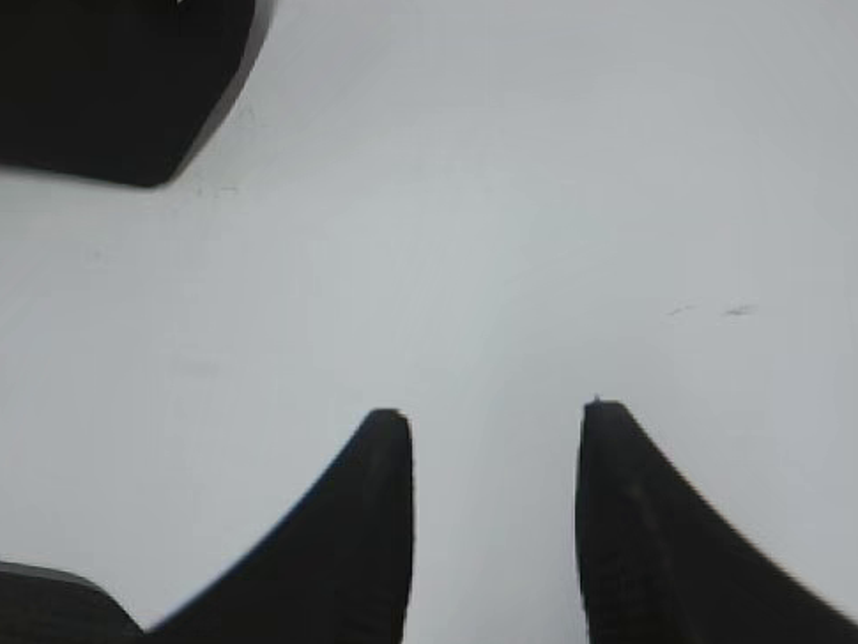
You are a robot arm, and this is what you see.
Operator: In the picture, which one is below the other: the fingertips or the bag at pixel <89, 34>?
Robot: the fingertips
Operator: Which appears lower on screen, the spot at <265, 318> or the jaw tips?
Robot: the jaw tips
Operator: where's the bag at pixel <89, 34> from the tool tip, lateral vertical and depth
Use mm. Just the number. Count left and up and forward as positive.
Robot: 168, 20, 287
